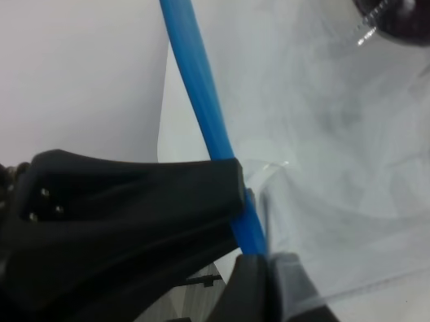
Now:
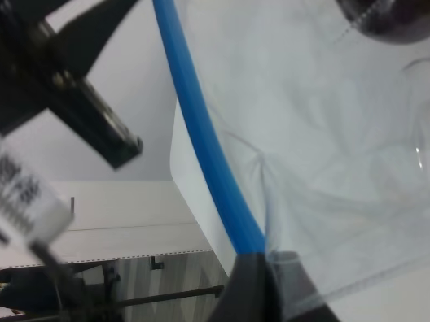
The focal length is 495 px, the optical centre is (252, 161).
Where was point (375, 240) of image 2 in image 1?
[361, 226]
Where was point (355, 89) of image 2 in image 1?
[342, 75]
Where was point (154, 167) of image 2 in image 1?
[142, 157]
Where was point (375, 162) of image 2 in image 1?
[362, 149]
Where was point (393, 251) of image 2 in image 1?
[379, 238]
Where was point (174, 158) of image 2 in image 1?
[163, 147]
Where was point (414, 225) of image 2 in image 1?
[399, 212]
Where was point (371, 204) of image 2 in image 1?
[357, 191]
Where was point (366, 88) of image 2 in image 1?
[353, 74]
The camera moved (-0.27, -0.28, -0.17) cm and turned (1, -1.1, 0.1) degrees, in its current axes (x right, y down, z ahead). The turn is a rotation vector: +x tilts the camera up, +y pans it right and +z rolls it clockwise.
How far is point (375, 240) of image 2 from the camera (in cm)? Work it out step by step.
Match in image 1: (361, 226)
Lens distortion: small
Corrected for the turn = (361, 226) rotated by (-1, 1.1, -0.1) degrees = (371, 235)
Disparity in y = 235 - 240 = -5 px, too small to triangulate
Estimated depth ≈ 31.0 cm
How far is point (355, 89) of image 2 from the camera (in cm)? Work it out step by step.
Match in image 1: (342, 75)
Lens distortion: small
Corrected for the turn = (342, 75) rotated by (-1, 1.1, -0.1) degrees = (351, 83)
Disparity in y = 83 - 89 = -6 px, too small to triangulate
Estimated depth ≈ 33.5 cm
